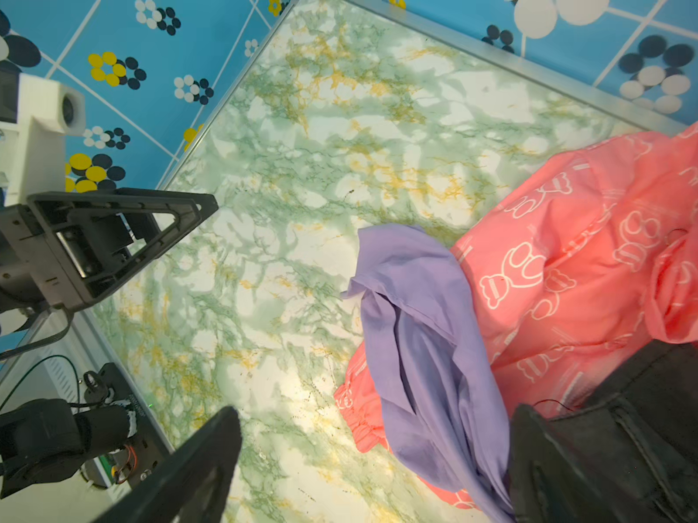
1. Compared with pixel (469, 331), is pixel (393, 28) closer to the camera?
No.
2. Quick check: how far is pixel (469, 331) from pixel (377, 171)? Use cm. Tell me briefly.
The real-world distance between pixel (469, 331) and pixel (377, 171) is approximately 25.1 cm.
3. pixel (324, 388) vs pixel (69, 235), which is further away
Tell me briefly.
As for pixel (324, 388) and pixel (69, 235), the farther away is pixel (324, 388).
